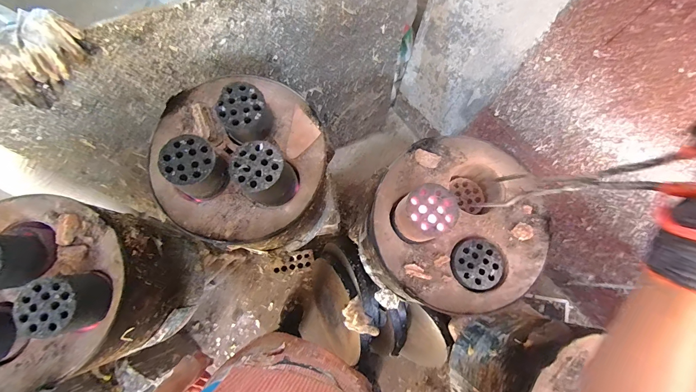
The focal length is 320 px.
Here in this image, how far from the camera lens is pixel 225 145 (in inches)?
27.82

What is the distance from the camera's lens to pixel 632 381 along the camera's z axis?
262 millimetres

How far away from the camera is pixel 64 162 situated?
3.251ft

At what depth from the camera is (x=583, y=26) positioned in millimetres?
634

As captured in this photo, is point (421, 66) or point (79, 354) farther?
point (421, 66)

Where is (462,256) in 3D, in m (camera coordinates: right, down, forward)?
(0.234, 0.123, 0.648)

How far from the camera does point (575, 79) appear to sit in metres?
0.722

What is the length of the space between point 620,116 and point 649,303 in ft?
2.025

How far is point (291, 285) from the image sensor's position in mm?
1394

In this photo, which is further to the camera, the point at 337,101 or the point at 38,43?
the point at 337,101

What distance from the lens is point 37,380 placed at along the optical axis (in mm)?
600

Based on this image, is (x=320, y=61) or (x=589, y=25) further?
(x=320, y=61)

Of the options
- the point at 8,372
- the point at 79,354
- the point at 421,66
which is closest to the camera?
the point at 8,372

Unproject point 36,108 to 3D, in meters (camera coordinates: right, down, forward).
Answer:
(-0.775, -0.216, 0.787)

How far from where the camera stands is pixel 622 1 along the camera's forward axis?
0.559 metres

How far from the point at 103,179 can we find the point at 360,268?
0.969m

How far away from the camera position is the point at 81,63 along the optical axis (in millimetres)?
706

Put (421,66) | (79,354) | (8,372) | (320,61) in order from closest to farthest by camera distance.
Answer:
1. (8,372)
2. (79,354)
3. (320,61)
4. (421,66)

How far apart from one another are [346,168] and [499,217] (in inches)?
38.62

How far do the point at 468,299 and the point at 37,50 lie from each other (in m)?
0.998

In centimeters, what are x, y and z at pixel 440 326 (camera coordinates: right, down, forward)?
(30.0, 42.1, 102.5)

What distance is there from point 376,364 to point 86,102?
1310mm

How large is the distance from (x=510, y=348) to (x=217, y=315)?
1.164 metres
